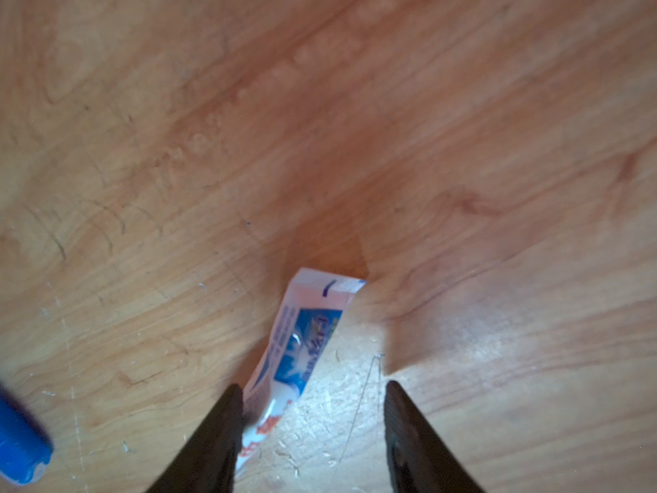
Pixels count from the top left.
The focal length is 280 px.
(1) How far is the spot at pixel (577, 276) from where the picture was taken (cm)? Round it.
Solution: Approx. 9 cm.
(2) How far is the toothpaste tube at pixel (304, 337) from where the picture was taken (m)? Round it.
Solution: Approx. 0.09 m.
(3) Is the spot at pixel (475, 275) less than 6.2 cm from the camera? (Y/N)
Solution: N.
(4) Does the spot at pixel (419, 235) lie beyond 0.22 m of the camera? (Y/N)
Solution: N.
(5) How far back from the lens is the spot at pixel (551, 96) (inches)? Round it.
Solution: Approx. 3 in.
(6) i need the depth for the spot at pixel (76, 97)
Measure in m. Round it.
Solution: Approx. 0.10 m.
